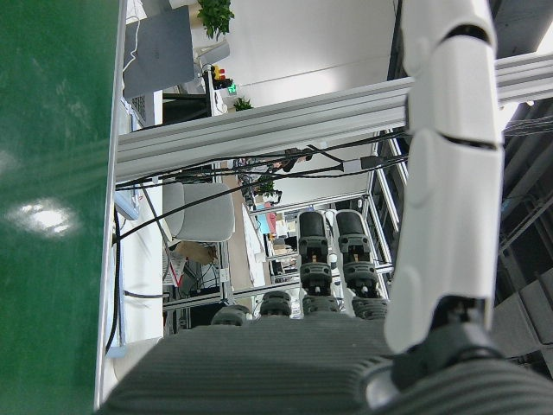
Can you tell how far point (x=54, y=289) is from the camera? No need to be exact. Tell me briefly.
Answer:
About 25 cm.
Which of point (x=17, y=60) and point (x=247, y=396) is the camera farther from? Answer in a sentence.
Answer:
That's point (x=17, y=60).
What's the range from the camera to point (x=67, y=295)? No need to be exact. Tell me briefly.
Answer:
Maybe 26 cm.
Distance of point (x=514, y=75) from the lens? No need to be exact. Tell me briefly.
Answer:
Looks like 52 cm.
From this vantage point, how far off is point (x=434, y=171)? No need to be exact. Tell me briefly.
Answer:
Maybe 8 cm.
